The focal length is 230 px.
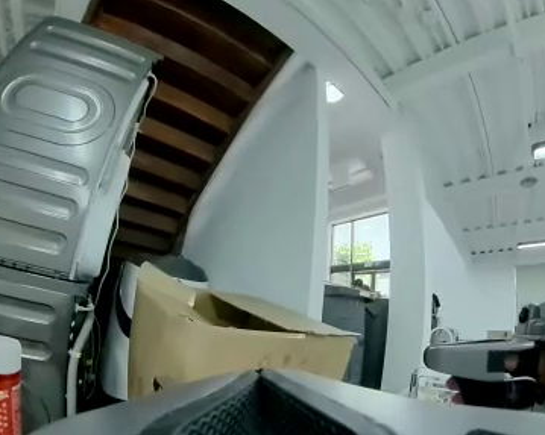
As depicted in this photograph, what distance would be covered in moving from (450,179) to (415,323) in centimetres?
238.5

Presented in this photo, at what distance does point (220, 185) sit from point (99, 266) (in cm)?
144.4

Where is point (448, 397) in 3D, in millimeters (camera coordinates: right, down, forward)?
(927, 852, 784)

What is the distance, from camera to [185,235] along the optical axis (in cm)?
234.7

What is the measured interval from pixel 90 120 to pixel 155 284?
57.6 centimetres

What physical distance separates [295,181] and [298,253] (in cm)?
40.5

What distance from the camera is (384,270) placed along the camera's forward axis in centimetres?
354.7

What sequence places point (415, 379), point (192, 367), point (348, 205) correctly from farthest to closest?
point (348, 205) > point (415, 379) > point (192, 367)

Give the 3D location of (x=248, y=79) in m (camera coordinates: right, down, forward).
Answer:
(-0.159, -1.013, 1.593)

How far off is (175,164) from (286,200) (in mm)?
1102

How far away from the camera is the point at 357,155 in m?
2.957

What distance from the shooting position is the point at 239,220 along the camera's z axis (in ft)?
5.060

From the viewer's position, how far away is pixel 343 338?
0.573 m

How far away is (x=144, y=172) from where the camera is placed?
1658 mm

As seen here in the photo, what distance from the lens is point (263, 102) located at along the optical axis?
1.882m

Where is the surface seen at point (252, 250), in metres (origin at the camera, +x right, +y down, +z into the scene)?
(-0.112, 0.190, 1.297)

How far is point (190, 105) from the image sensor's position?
1511 mm

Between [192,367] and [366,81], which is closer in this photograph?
[192,367]

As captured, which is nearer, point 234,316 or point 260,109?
point 234,316

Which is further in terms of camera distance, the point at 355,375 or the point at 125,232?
the point at 125,232

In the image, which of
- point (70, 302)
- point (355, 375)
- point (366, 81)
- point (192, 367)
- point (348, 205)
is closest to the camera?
point (192, 367)

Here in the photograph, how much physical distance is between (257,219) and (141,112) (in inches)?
32.35

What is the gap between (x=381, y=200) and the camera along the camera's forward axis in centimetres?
361.0
